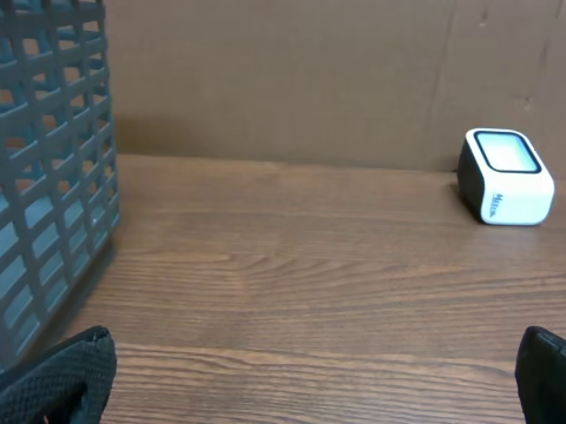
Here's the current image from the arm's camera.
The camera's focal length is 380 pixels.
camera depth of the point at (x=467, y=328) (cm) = 32.5
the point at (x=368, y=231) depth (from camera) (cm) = 45.8
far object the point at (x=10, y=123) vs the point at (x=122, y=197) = point at (x=122, y=197)
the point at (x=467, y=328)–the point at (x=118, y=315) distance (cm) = 30.4
